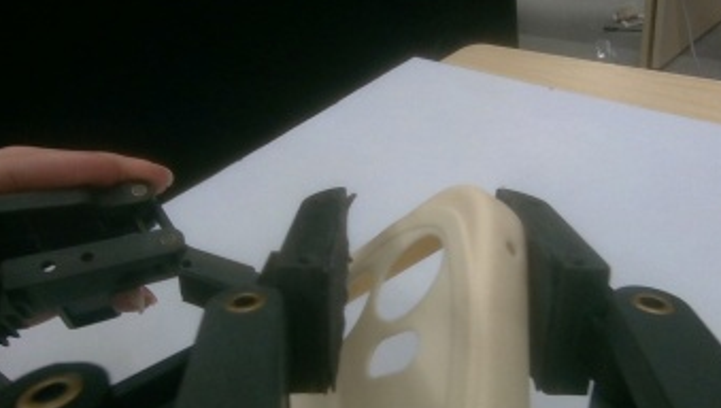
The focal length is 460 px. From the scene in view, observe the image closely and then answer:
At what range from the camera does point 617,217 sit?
284 millimetres

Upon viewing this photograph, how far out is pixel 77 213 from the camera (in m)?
0.155

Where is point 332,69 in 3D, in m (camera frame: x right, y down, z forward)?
(-0.062, -0.306, 1.042)

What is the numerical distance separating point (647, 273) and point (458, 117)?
0.227 meters

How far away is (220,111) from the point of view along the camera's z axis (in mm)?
874

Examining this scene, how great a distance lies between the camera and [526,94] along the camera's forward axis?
0.430 metres

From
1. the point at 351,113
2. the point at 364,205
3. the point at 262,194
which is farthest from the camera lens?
the point at 351,113

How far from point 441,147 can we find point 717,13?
1884 millimetres

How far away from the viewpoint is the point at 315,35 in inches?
38.88

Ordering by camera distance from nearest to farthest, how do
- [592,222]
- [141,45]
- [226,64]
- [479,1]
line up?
[592,222] → [141,45] → [226,64] → [479,1]

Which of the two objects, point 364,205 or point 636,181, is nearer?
point 636,181

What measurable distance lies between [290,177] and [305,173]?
1.5 cm

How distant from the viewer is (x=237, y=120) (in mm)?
906

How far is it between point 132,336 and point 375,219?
186 millimetres

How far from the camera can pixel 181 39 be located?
0.782 meters

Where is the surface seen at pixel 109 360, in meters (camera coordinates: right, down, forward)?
(-0.166, 0.103, 0.313)

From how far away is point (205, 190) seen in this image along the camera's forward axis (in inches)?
17.96

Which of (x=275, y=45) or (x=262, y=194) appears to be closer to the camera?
(x=262, y=194)

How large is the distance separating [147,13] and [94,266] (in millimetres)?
718

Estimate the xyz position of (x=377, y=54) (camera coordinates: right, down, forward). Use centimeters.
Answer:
(4.3, -37.1, 113.3)

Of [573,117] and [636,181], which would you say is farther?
[573,117]

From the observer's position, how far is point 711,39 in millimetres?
1629

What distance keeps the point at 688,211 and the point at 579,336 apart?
0.256 m
